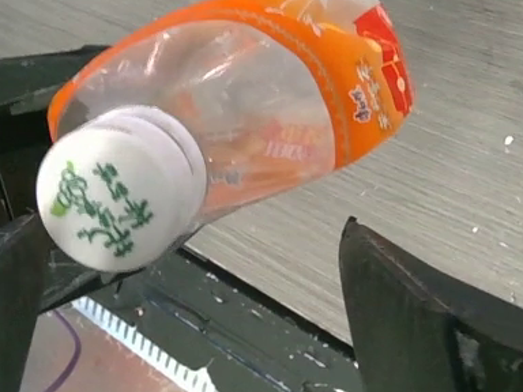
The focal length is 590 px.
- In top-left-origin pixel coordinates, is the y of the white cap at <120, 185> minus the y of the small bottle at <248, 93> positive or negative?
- positive
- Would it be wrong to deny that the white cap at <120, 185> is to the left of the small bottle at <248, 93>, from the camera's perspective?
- yes
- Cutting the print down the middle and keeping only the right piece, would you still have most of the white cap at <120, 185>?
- no
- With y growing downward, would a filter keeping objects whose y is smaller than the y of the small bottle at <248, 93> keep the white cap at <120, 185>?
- no
